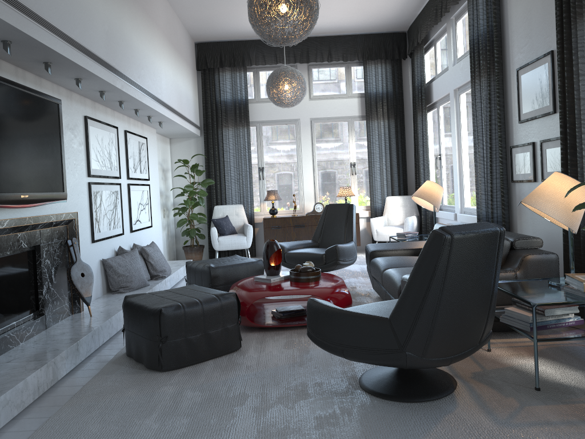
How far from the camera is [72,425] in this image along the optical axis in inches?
88.9

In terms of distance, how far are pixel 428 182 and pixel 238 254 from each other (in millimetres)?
3462

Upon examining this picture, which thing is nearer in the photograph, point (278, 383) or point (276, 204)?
point (278, 383)

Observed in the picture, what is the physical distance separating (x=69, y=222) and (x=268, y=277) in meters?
1.55

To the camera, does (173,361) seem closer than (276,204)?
Yes

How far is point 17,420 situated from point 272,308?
219 cm

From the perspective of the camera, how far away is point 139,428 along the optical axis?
7.21 ft

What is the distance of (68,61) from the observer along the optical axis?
321 centimetres

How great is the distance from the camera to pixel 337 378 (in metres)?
2.62

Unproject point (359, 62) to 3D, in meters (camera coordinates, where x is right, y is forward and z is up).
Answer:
(1.03, 7.80, 2.10)

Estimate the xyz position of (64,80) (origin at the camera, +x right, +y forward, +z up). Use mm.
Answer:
(-1665, 3703, 869)

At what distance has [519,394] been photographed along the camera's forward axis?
2321 mm

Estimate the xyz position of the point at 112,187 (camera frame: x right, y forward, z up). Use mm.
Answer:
(-1729, 4856, 115)

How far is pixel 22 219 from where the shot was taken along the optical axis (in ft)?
10.1

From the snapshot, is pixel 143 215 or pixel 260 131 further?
pixel 260 131

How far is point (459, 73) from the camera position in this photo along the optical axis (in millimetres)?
5788

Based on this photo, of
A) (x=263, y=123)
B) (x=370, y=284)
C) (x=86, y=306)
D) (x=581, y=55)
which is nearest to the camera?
(x=581, y=55)

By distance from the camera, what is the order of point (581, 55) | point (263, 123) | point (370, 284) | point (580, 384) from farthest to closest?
point (263, 123)
point (370, 284)
point (581, 55)
point (580, 384)

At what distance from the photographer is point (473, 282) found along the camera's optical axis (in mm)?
2122

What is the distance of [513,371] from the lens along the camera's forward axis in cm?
262

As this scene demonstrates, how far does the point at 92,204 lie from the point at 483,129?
3.71 m

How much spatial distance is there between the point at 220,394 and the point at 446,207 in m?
4.84

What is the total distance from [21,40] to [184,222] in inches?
175
